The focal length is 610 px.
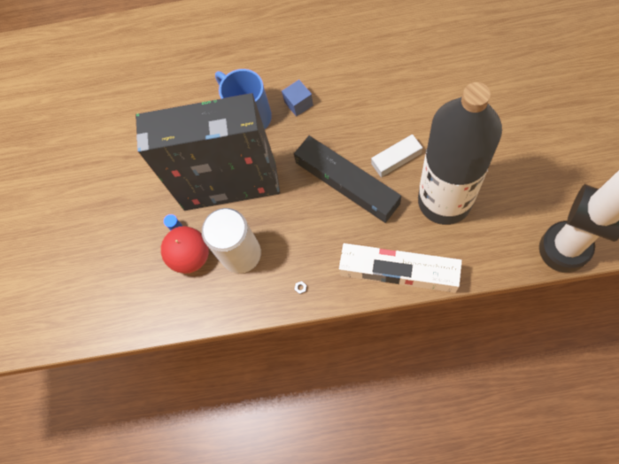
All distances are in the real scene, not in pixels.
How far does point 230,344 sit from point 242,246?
28.68 inches

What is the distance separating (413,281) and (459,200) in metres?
0.138

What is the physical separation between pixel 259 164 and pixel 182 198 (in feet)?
0.504

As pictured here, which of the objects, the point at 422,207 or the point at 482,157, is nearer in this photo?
the point at 482,157

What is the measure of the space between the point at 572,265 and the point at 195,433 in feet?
3.252

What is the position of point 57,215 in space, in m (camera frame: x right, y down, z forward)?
(-0.426, -0.028, 1.036)

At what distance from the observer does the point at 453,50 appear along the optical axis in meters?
1.073

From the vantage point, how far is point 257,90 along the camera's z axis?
1040 mm

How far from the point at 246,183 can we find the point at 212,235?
0.125 m

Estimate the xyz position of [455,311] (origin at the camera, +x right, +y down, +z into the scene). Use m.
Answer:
(0.367, 0.199, 1.518)

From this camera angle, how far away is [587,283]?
1.509m

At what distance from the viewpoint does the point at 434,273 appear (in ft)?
2.954

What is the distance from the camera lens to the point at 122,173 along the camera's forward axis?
105.2cm

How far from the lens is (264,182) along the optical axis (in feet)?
3.152

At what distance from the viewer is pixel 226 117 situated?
0.819m

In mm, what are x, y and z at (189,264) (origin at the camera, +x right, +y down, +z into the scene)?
(-183, 49, 929)

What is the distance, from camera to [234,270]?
95.3 centimetres

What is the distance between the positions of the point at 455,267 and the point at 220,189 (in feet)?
1.254

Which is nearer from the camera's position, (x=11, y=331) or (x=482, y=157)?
(x=482, y=157)

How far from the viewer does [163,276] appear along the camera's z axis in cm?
98.1
